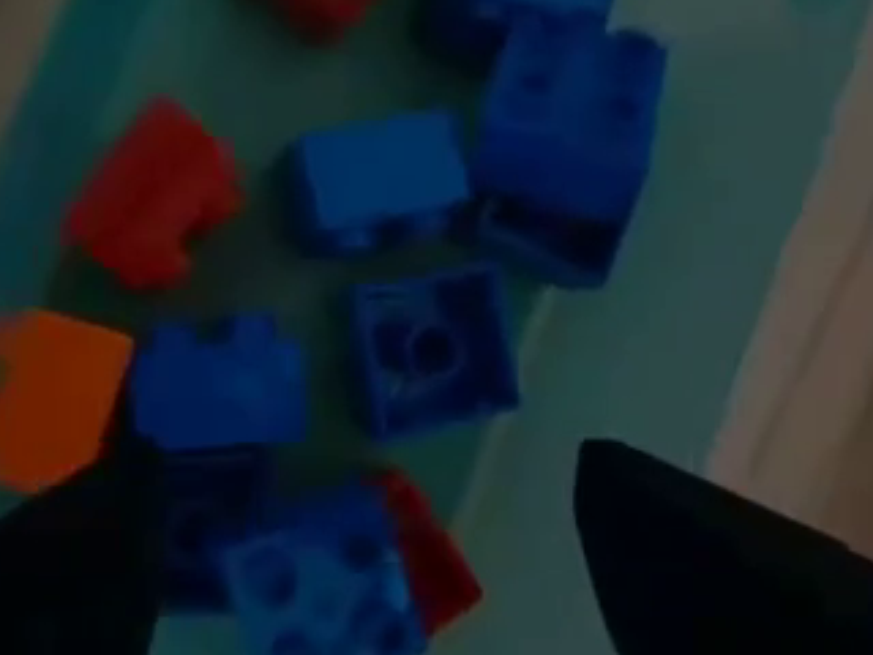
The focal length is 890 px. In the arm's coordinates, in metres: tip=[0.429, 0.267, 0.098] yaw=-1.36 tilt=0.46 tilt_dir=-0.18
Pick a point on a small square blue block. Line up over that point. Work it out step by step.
Small square blue block: pixel (320, 599)
Where the gripper would land: (281, 444)
Error right in the image ≈ 0.001 m
Error up in the image ≈ -0.025 m
Image right, in the arm's axes = (cos(yaw), sin(yaw)) = (cos(-1.36), sin(-1.36)) = (0.209, -0.978)
Image up, in the arm's axes = (-sin(yaw), cos(yaw)) = (0.978, 0.209)
Move = error right · image right + error up · image up = 0.001 · (0.209, -0.978) + (-0.025) · (0.978, 0.209) = (-0.024, -0.006) m
New position = tip + move = (0.429, 0.267) + (-0.024, -0.006) = (0.405, 0.261) m
Distance to move = √((-0.024)² + (-0.006)²) = 0.025 m
Lined up already (within 0.02 m)? 0.025 ≥ 0.02, so no
